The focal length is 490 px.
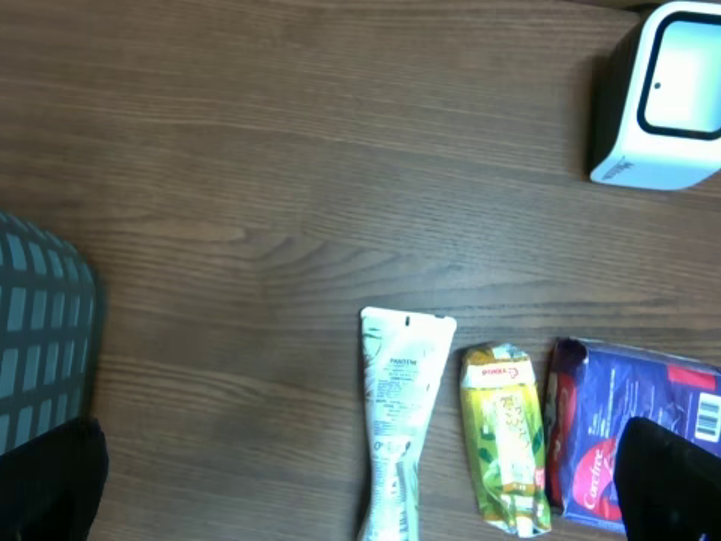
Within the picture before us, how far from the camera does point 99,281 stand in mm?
413

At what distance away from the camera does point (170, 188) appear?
0.422 m

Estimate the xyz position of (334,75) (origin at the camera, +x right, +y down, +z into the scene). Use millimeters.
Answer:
(-24, -173, 434)

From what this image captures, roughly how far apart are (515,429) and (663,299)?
0.181m

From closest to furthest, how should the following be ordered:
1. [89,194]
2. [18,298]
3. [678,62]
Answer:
1. [18,298]
2. [678,62]
3. [89,194]

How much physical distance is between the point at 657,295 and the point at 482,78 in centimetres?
24.1

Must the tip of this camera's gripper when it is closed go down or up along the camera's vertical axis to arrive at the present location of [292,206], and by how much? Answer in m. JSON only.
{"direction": "up", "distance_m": 0.089}

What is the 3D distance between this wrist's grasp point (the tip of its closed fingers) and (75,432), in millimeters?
50

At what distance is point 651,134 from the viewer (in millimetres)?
366

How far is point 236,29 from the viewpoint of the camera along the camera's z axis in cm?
43.7

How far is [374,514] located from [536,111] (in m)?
0.360

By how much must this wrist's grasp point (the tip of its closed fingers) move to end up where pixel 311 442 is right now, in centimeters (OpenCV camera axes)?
(-3.9, 10.8, 30.7)

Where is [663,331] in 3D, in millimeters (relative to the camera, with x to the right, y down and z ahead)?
(258, 52, 416)

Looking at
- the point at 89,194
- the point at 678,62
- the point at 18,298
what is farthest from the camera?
the point at 89,194

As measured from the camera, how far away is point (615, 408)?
0.351 metres

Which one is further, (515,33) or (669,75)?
(515,33)

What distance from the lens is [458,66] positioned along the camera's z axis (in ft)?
1.431

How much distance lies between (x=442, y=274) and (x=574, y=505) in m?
0.197

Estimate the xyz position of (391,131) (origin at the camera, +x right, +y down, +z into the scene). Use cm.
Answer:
(2.7, -12.2, 42.9)

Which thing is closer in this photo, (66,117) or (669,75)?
(669,75)

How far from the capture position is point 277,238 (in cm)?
41.9

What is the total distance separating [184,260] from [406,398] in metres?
0.219

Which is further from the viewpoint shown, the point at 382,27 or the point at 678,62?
the point at 382,27

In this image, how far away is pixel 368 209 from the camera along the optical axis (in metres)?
0.422

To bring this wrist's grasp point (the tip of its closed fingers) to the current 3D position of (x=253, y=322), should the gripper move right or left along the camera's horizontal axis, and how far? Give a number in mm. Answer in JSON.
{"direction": "left", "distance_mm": 89}

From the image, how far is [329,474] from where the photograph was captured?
40.0cm

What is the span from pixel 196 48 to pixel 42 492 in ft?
1.439
